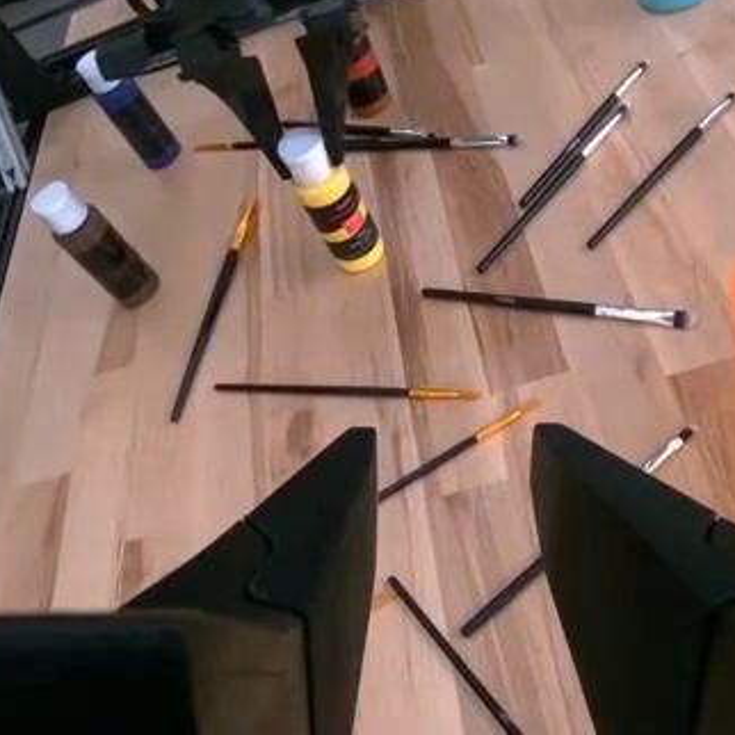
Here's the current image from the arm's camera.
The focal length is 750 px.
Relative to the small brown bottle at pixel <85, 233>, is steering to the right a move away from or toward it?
Away from

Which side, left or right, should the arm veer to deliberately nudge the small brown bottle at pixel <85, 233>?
Left

